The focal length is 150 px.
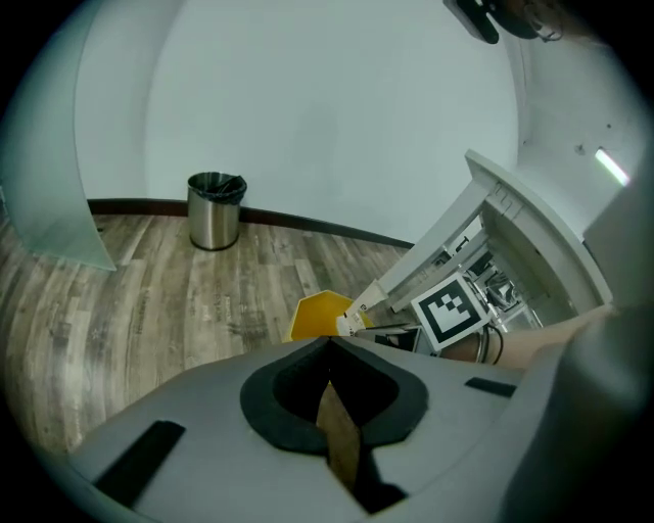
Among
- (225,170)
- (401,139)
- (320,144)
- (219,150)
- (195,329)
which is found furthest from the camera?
(401,139)

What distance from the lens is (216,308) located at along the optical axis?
0.476 meters

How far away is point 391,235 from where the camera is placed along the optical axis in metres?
1.602

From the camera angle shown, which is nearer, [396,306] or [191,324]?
[191,324]

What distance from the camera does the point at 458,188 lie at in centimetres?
139.8

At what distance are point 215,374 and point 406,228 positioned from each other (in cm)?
184.8

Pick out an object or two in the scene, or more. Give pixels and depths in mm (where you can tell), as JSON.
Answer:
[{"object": "brown strip", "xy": [337, 430]}, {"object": "steel bin", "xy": [216, 208], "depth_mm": 511}]

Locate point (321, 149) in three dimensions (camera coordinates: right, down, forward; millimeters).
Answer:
(-36, -604, 735)

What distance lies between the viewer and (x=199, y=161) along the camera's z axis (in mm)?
530

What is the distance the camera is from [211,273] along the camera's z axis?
55.7 cm

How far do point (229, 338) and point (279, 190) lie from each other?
78.1 centimetres

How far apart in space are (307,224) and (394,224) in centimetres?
92.1

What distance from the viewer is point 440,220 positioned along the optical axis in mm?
312

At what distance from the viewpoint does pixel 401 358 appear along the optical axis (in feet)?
0.230

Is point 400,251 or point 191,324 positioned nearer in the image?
point 191,324

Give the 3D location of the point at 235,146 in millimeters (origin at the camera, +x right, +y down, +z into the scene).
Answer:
(-435, -535, 563)

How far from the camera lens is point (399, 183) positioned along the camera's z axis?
3.591ft

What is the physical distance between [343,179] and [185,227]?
96.3cm
